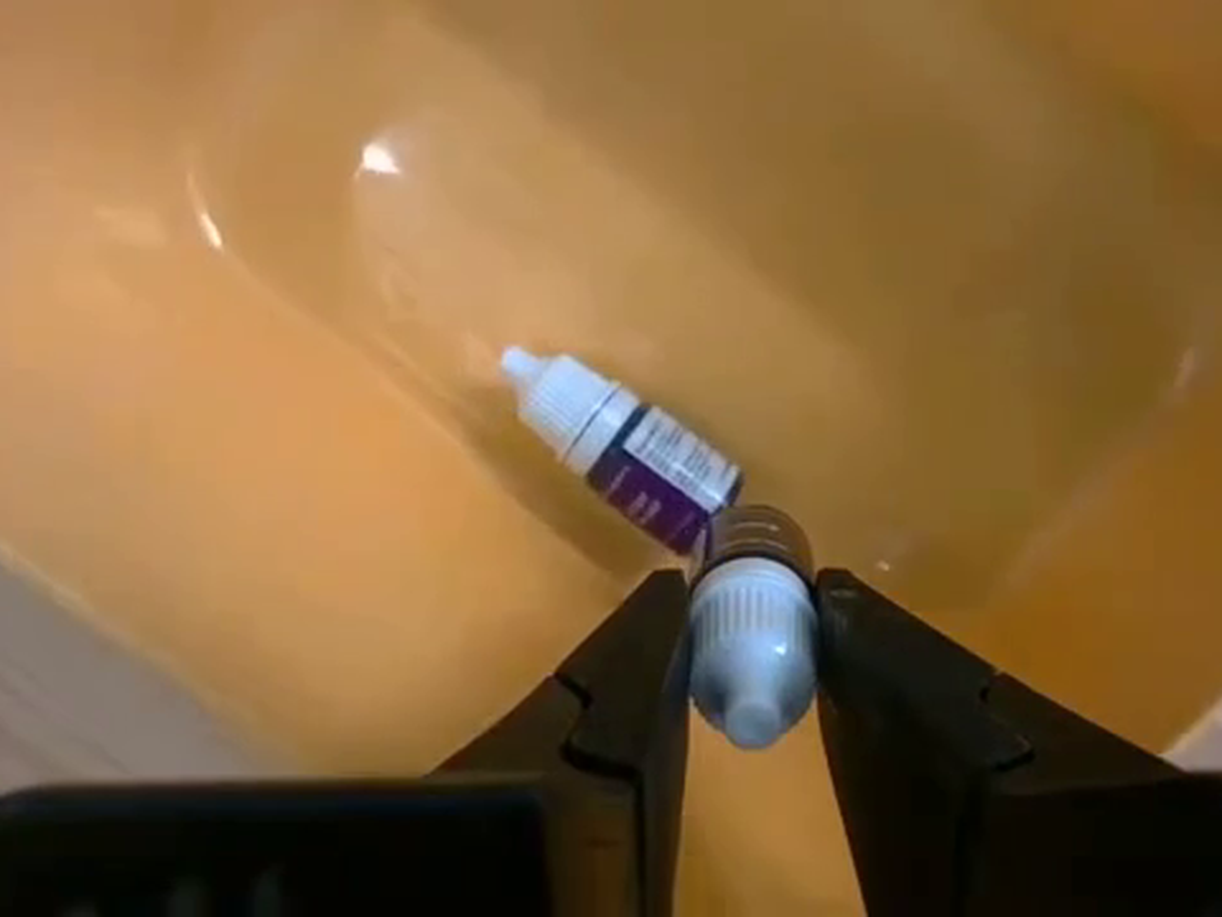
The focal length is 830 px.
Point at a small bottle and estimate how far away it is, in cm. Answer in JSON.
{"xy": [640, 457], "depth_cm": 14.5}
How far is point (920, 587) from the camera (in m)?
0.16
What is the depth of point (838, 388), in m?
0.16
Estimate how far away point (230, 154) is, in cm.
15.5
